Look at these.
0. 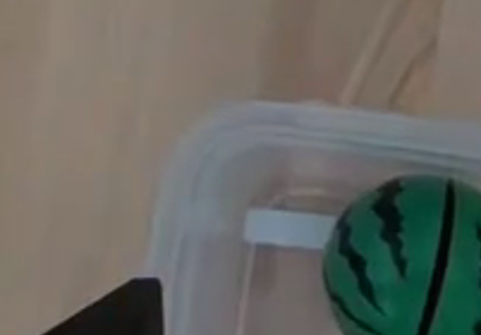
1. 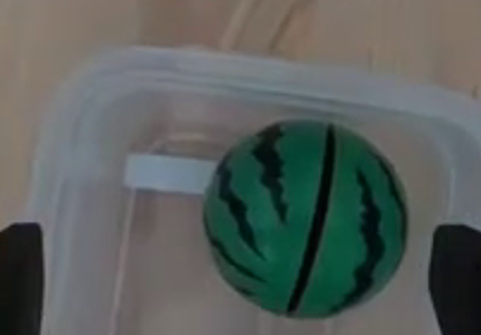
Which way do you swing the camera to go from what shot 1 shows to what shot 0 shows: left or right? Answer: left
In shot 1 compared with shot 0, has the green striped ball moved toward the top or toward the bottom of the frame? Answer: toward the top
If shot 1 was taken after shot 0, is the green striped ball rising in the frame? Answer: yes
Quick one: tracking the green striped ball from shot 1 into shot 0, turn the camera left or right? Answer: right
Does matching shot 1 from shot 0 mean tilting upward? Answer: no
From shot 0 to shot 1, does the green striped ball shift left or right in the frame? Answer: left
